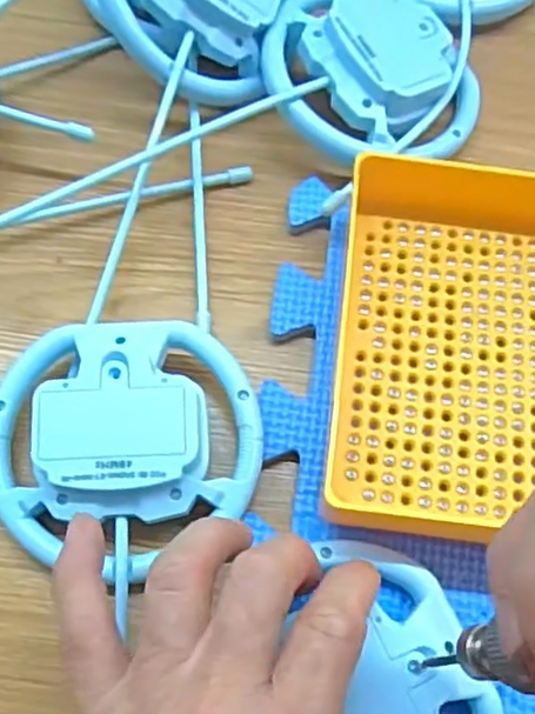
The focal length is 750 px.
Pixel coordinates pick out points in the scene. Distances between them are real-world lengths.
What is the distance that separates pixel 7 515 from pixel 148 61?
0.204 metres

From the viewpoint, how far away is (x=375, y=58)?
344mm

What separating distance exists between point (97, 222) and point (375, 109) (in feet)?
0.444

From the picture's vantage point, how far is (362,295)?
0.314m

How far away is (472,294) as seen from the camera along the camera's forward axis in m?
0.317

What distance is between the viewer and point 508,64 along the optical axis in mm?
400

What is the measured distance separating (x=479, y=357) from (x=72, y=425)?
161 mm

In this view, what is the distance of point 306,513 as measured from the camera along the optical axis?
0.285 metres

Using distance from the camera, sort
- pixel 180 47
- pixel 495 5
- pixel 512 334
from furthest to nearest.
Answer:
pixel 495 5 > pixel 180 47 > pixel 512 334

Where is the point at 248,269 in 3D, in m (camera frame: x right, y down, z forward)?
(-0.008, -0.039, 0.341)

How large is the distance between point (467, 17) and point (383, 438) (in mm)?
226

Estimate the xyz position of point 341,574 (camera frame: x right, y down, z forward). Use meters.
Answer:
(0.024, 0.069, 0.235)

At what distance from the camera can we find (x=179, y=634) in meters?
0.205

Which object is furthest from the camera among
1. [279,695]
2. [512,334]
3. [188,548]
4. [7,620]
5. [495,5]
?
[495,5]

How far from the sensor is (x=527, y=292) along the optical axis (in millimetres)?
319

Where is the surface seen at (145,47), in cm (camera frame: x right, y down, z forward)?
(-5.3, -13.4, 33.9)

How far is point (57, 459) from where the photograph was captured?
0.266 m

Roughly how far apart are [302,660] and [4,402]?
15.7 centimetres

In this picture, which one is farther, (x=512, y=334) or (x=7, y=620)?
(x=512, y=334)

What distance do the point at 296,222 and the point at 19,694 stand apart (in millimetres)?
223

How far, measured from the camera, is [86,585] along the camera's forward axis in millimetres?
222

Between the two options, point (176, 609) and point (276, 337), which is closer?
point (176, 609)

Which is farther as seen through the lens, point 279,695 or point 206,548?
point 206,548
